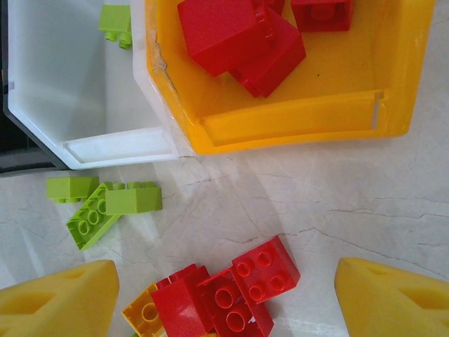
**Question:** If the image were spun half a turn in its own plane, would the red block @ [228, 33] lie to the right or left of the red lego @ [316, 15]?
**Answer:** right

**Question:** Pulled directly away from the camera, would the red block @ [228, 33] lead the way ahead of the lime green brick @ [66, 189]?
**Answer:** no

**Question:** Hauling the red block @ [228, 33] over to the lime green brick @ [66, 189], which side of the red block @ [228, 33] is the trailing side, right or left?
**Answer:** right

**Question:** Which way in the image would the red lego @ [316, 15] need to slide to cover the lime green brick @ [66, 189], left or right?
**Answer:** left

**Question:** Which direction should the lime green brick @ [66, 189] be pushed, away from the camera or toward the camera, so it ends up the same distance from the lens as the red block @ [228, 33]?
**Answer:** toward the camera

